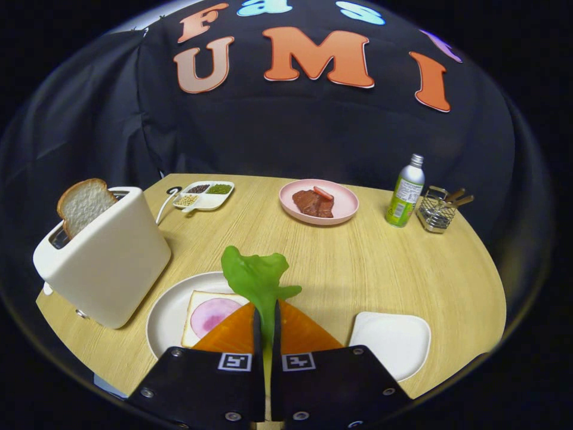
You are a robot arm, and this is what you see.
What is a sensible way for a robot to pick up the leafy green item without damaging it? Pinch it gently, with light force.
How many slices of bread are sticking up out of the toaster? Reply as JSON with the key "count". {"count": 1}
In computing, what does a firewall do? It monitors network traffic and blocks connections that its rules don't allow.
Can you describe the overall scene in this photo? A gripper holds a green leafy item over a light wooden table set with food, dishes and a kitchen appliance. Dark fabric hangs behind the table, with large colourful letters on it.
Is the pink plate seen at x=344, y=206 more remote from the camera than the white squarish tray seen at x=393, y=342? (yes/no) yes
